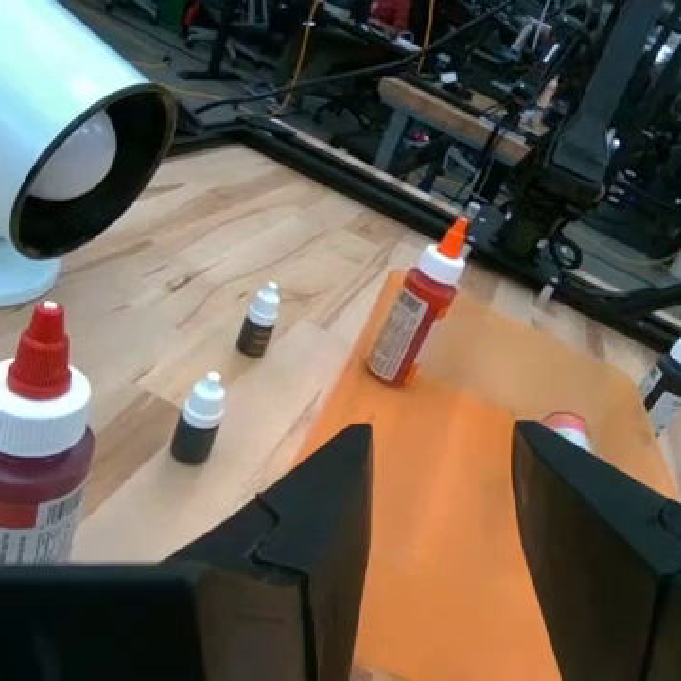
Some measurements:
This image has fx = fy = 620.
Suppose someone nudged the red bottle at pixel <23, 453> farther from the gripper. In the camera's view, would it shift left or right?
left

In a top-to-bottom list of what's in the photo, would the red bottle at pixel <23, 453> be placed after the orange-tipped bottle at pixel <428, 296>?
yes

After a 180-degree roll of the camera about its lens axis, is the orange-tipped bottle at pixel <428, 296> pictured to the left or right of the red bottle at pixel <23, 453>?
left

